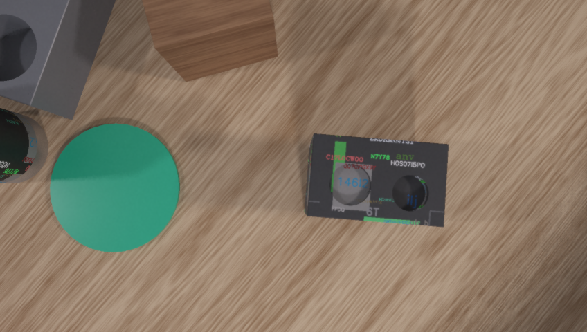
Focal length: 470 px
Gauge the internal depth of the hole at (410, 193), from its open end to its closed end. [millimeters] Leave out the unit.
7
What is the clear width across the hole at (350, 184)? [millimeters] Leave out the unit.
23
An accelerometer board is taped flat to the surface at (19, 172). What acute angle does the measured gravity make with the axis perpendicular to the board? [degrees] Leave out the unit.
90
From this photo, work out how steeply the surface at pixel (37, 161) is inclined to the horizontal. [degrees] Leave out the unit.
90
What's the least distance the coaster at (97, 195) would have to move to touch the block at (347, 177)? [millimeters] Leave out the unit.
89
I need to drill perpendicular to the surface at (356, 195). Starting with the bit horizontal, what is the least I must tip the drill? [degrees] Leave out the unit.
90
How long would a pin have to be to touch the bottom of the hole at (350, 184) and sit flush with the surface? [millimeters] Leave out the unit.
4
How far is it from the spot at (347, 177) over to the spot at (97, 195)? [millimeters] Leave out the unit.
180
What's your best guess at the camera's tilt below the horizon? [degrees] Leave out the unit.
86
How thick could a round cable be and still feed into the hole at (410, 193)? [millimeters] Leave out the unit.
20
